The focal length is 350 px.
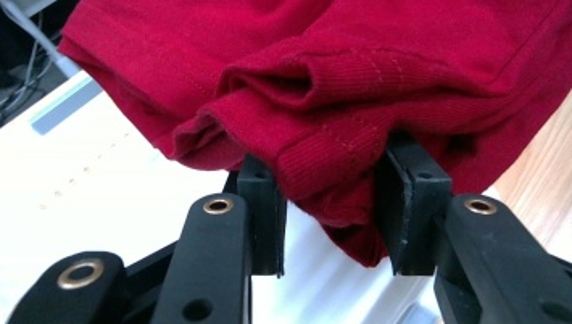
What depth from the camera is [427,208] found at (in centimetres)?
7.7

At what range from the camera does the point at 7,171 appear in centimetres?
36.0

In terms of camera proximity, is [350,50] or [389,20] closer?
[350,50]

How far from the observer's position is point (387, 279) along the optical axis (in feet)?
0.718

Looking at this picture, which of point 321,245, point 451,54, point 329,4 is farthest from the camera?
point 321,245

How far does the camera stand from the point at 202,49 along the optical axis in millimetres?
134

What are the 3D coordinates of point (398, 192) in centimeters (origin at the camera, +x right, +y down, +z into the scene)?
(2.6, 0.7, 8.0)

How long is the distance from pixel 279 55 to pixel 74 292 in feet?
0.204

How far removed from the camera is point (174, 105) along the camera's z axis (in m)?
0.132

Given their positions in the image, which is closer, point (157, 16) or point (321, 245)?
point (157, 16)

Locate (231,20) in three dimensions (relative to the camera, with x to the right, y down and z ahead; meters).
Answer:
(-0.022, -0.056, 0.137)

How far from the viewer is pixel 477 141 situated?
10.2 centimetres

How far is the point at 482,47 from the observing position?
97 mm

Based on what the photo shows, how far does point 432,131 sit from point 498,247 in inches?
1.58

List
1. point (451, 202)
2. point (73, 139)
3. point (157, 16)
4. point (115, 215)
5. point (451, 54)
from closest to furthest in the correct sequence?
1. point (451, 202)
2. point (451, 54)
3. point (157, 16)
4. point (115, 215)
5. point (73, 139)

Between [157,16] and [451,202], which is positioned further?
[157,16]

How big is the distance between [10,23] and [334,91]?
2.219 m

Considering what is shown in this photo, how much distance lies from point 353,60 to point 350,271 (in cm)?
17.5

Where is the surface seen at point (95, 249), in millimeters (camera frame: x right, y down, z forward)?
(-148, 68, 280)

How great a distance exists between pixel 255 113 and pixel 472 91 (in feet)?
0.193

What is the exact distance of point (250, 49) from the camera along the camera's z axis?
0.424 feet

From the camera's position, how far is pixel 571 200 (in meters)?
0.223

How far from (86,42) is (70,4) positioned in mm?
2224
